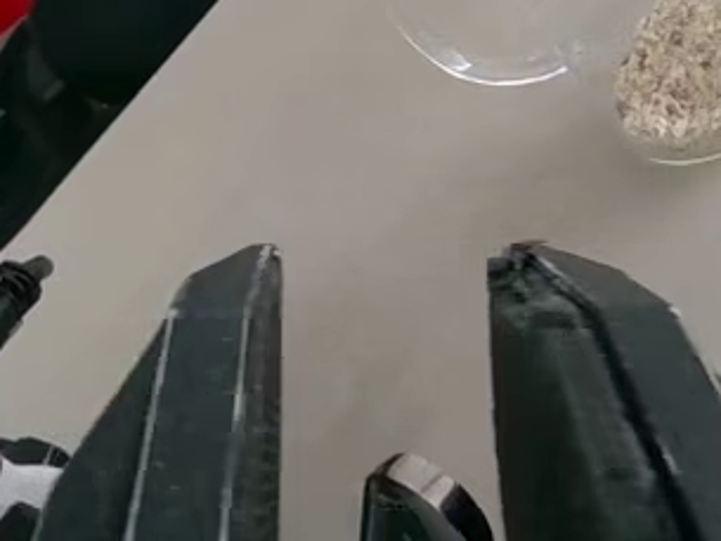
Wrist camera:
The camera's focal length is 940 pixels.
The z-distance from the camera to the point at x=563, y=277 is 8.0 cm.
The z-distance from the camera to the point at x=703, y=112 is 25.9 cm.
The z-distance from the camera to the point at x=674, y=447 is 6.3 cm.
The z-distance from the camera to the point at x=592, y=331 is 7.3 cm.
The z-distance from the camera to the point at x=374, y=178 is 37.0 cm.
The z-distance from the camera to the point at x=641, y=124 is 27.1 cm.
